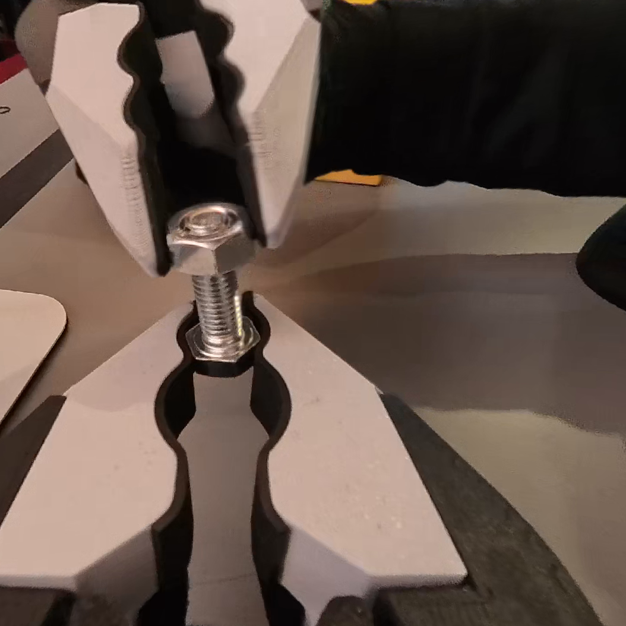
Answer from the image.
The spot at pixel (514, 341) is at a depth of 0.284 meters.
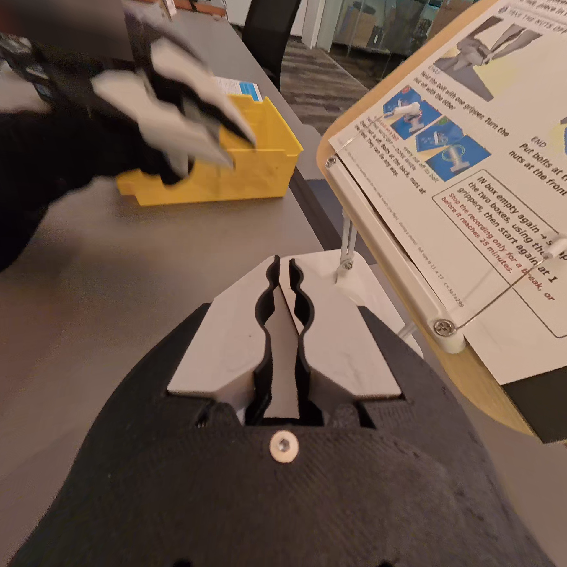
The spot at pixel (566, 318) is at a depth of 0.139 meters.
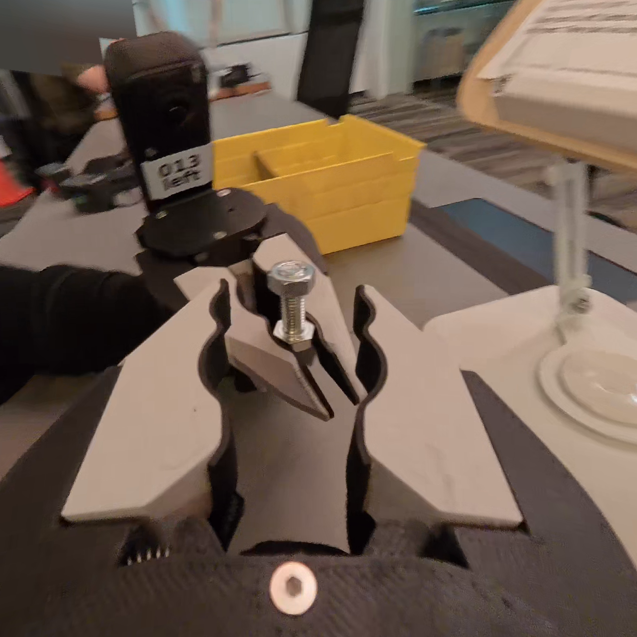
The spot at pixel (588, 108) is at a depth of 0.175 meters.
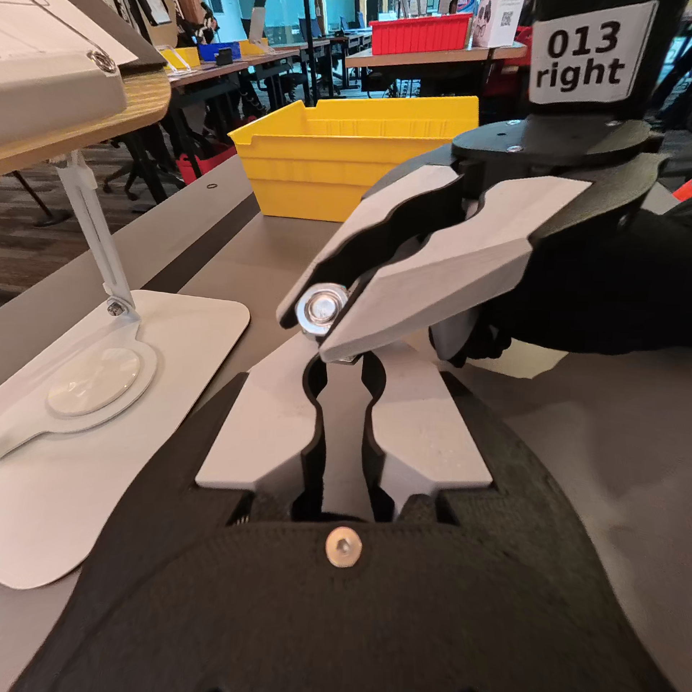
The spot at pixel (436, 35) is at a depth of 1.233 meters.
